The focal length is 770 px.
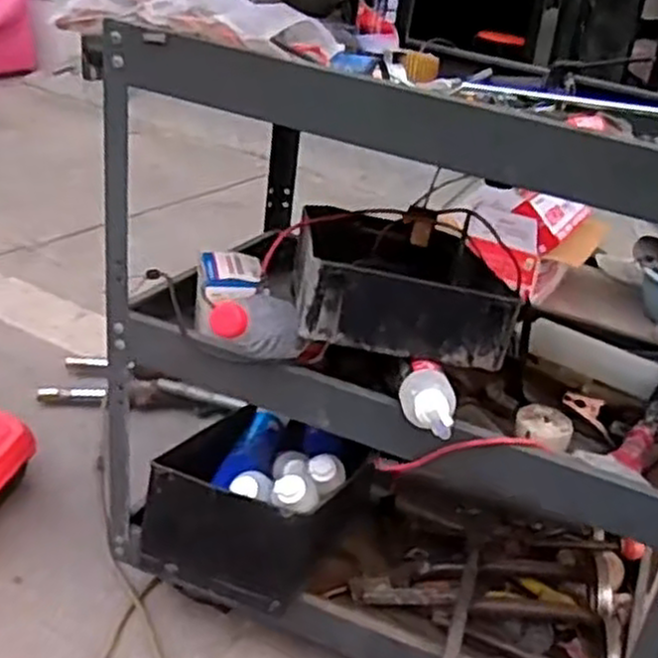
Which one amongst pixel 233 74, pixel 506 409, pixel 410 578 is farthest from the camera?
pixel 410 578

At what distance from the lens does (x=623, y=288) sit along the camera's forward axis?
2.037 metres

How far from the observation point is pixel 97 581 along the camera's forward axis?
3.534 feet

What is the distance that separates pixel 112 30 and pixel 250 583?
576 mm

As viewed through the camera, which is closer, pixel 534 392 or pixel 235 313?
pixel 235 313

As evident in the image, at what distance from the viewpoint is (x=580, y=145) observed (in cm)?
59.4

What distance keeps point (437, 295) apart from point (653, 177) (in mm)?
228

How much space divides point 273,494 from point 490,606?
30.7cm

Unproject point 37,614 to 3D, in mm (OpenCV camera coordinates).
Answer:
(-359, 359, 1030)

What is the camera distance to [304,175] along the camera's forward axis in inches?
106.51

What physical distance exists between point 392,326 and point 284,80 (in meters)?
0.242

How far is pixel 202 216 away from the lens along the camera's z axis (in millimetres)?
2405

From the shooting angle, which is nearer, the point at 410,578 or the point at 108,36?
the point at 108,36

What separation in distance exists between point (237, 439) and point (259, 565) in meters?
0.245

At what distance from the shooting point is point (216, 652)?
98.3 cm

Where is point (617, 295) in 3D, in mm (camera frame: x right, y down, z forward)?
(805, -95, 2048)

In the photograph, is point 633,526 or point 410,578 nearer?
point 633,526

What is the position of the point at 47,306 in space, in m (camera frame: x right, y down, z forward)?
(-0.590, -0.050, 1.750)

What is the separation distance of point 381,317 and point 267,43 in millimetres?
262

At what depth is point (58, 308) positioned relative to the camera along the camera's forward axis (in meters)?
1.741

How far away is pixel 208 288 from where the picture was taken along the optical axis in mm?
855

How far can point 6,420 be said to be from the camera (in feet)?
3.802

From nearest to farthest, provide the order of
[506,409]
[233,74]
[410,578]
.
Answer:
1. [233,74]
2. [506,409]
3. [410,578]
